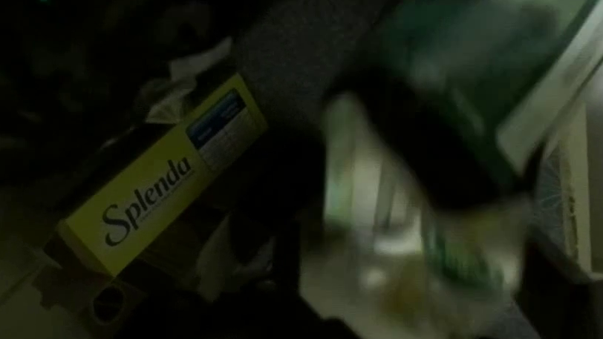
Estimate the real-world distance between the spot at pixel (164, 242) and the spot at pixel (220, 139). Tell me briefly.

Around 0.08 m.

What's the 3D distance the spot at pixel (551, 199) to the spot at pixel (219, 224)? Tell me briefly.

Straight line: 0.19 m.

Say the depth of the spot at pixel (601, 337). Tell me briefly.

0.10 m from the camera.

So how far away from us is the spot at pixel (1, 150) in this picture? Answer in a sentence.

I'd say 0.11 m.

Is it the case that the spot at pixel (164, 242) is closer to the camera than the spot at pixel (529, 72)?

no

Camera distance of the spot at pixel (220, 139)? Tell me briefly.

Depth: 0.36 m.

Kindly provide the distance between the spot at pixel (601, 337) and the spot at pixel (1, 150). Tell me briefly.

Close to 0.12 m.

